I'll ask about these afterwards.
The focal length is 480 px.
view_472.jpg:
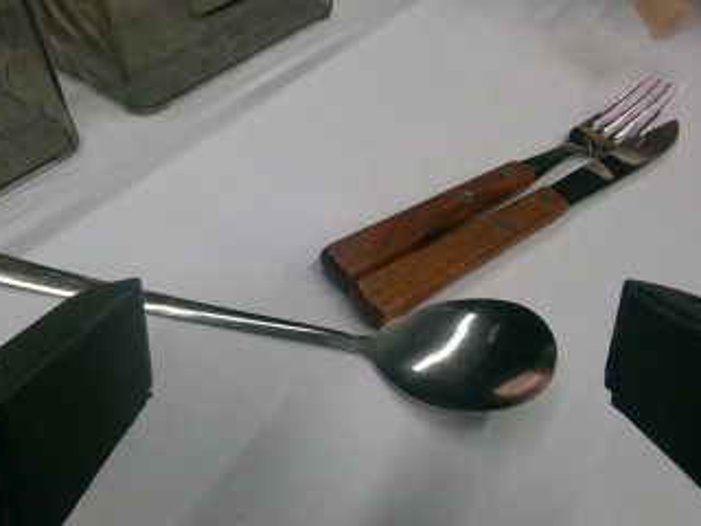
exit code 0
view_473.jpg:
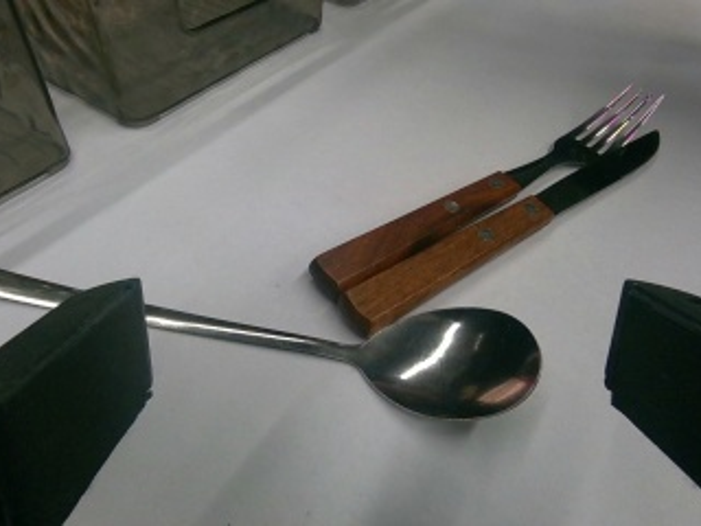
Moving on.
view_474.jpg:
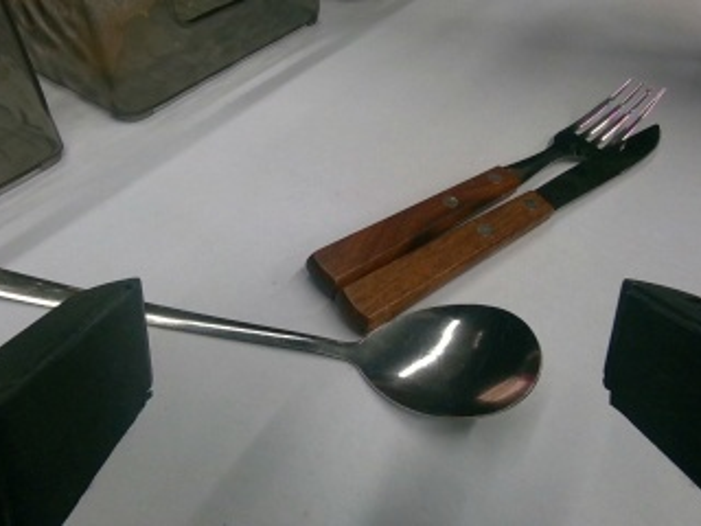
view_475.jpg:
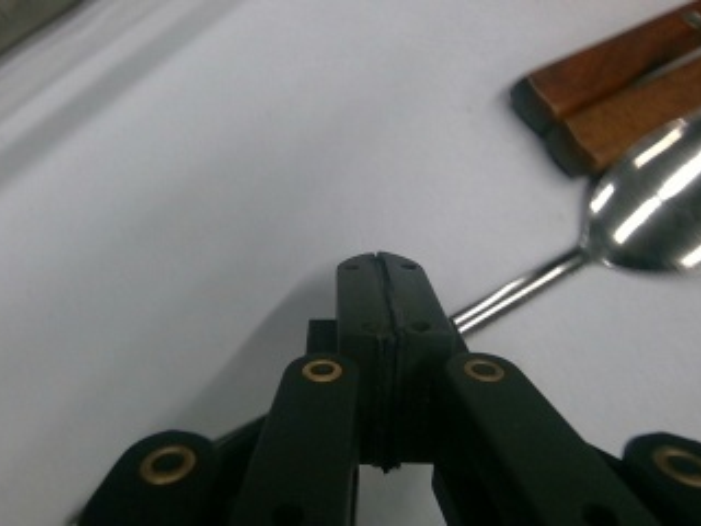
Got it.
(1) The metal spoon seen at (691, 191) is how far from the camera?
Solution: ~5.1 inches
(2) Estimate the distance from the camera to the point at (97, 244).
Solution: ~4.5 inches
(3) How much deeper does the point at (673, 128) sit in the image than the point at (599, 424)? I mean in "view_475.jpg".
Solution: ~0.9 inches
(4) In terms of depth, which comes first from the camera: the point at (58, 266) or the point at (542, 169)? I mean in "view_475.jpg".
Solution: The point at (58, 266)
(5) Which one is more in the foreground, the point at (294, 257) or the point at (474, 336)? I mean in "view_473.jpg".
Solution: The point at (474, 336)
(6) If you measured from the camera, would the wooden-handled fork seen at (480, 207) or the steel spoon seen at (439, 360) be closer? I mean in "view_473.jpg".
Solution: The steel spoon
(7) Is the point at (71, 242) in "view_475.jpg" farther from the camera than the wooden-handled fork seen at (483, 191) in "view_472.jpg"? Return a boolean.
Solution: False
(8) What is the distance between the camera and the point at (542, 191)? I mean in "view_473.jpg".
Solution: ~8.0 inches
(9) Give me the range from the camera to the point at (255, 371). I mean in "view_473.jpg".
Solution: ~5.6 inches
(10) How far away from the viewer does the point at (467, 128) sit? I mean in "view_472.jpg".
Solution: ~9.0 inches
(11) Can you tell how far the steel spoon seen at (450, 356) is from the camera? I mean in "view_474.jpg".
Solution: ~5.3 inches
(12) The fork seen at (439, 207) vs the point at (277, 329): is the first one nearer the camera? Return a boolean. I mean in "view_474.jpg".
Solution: False
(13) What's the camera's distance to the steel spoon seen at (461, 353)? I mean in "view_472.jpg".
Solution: ~5.3 inches
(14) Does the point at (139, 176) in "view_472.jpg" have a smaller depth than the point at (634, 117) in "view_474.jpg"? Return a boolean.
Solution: True
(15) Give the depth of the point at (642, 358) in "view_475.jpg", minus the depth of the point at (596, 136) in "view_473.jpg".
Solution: -4.9 inches
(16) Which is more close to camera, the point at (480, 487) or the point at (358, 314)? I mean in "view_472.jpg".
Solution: The point at (480, 487)
